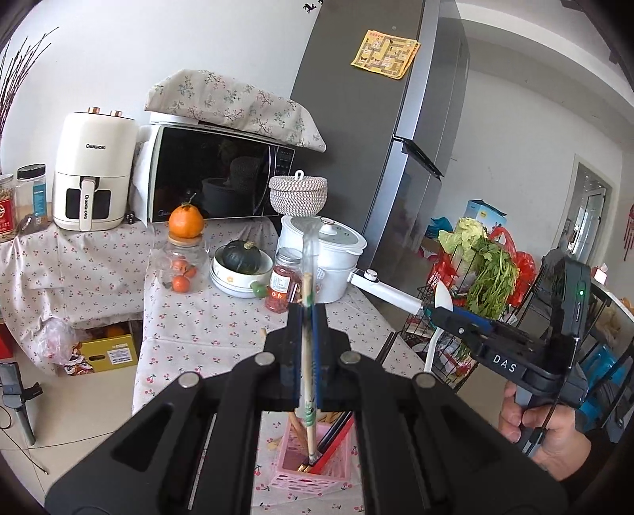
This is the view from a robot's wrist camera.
### Is the squash at 241,256 small enough across to fit a 0.2m opening?
1. Yes
2. No
1. Yes

